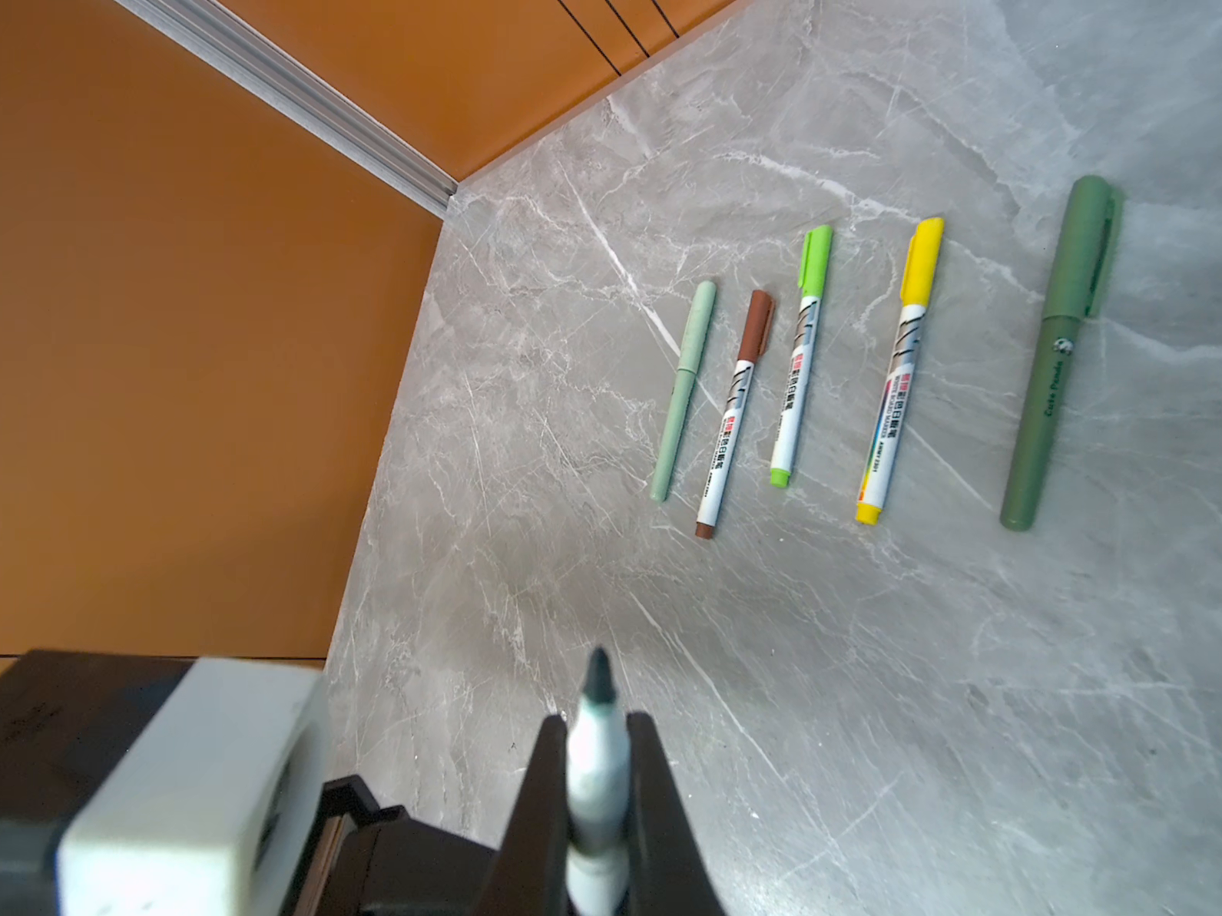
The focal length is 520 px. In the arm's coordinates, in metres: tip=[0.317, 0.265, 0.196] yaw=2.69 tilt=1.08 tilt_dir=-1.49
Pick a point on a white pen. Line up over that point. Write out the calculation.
White pen: at (595, 769)
Spot straight below the gripper: (898, 713)
Error right in the picture ≈ 0.013 m, after correcting for the viewing angle (in raw pixels, the point is left of the landing spot)
Error up in the picture ≈ -0.001 m
Picture right, in the arm's axes = (cos(yaw), sin(yaw)) = (cos(2.69), sin(2.69)) = (-0.900, 0.436)
Picture up, in the arm's axes = (-sin(yaw), cos(yaw)) = (-0.436, -0.900)
Move = error right * picture right + error up * picture up = 0.013 * (-0.900, 0.436) + (-0.001) * (-0.436, -0.900) = (-0.011, 0.007) m
Target = tip + move = (0.317, 0.265) + (-0.011, 0.007) = (0.306, 0.272) m
Length of the move = sqrt((-0.011)^2 + 0.007^2) = 0.013 m
Already lined up (within 0.02 m)? 0.013 < 0.02, so yes
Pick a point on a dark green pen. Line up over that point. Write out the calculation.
Dark green pen: at (1056, 358)
Spot straight below the gripper: (898, 713)
Error right in the picture ≈ 0.085 m
Error up in the picture ≈ 0.121 m
Picture right, in the arm's axes = (cos(yaw), sin(yaw)) = (cos(2.69), sin(2.69)) = (-0.900, 0.436)
Picture up, in the arm's axes = (-sin(yaw), cos(yaw)) = (-0.436, -0.900)
Move = error right * picture right + error up * picture up = 0.085 * (-0.900, 0.436) + 0.121 * (-0.436, -0.900) = (-0.129, -0.072) m
Target = tip + move = (0.317, 0.265) + (-0.129, -0.072) = (0.188, 0.193) m
Length of the move = sqrt((-0.129)^2 + (-0.072)^2) = 0.148 m
Already lined up (within 0.02 m)? 0.148 >= 0.02, so no
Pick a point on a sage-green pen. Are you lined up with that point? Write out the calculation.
Sage-green pen: at (683, 389)
Spot straight below the gripper: (898, 713)
Error right in the picture ≈ -0.090 m
Error up in the picture ≈ 0.174 m
Picture right, in the arm's axes = (cos(yaw), sin(yaw)) = (cos(2.69), sin(2.69)) = (-0.900, 0.436)
Picture up, in the arm's axes = (-sin(yaw), cos(yaw)) = (-0.436, -0.900)
Move = error right * picture right + error up * picture up = -0.090 * (-0.900, 0.436) + 0.174 * (-0.436, -0.900) = (0.005, -0.196) m
Target = tip + move = (0.317, 0.265) + (0.005, -0.196) = (0.322, 0.069) m
Length of the move = sqrt(0.005^2 + (-0.196)^2) = 0.196 m
Lined up (within 0.02 m)? 0.196 >= 0.02, so no
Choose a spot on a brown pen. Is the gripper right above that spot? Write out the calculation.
Brown pen: at (733, 416)
Spot straight below the gripper: (898, 713)
Error right in the picture ≈ -0.056 m
Error up in the picture ≈ 0.144 m
Picture right, in the arm's axes = (cos(yaw), sin(yaw)) = (cos(2.69), sin(2.69)) = (-0.900, 0.436)
Picture up, in the arm's axes = (-sin(yaw), cos(yaw)) = (-0.436, -0.900)
Move = error right * picture right + error up * picture up = -0.056 * (-0.900, 0.436) + 0.144 * (-0.436, -0.900) = (-0.012, -0.154) m
Target = tip + move = (0.317, 0.265) + (-0.012, -0.154) = (0.305, 0.111) m
Length of the move = sqrt((-0.012)^2 + (-0.154)^2) = 0.154 m
Lined up (within 0.02 m)? 0.154 >= 0.02, so no
